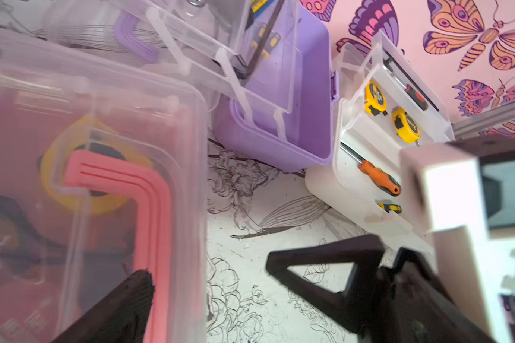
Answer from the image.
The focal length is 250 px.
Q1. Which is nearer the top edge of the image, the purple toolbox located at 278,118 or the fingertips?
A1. The purple toolbox located at 278,118.

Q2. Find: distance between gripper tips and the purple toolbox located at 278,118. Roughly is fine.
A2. Around 8 in.

